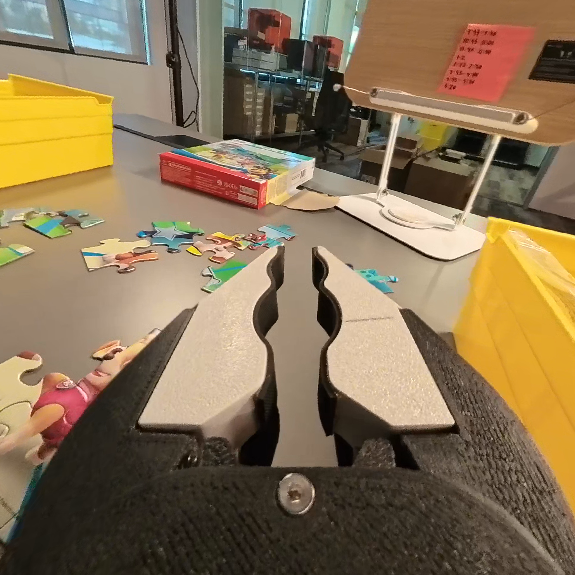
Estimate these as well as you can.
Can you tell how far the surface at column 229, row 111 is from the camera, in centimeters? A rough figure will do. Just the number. 368
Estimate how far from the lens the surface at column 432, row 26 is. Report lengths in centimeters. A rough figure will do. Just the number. 39
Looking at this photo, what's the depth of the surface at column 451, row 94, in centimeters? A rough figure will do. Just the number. 38
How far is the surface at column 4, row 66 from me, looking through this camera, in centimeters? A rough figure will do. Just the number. 226
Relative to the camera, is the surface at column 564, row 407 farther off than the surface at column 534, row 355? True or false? false
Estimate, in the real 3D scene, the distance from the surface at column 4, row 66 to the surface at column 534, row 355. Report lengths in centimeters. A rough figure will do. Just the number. 340
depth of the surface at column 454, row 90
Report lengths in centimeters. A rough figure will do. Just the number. 38
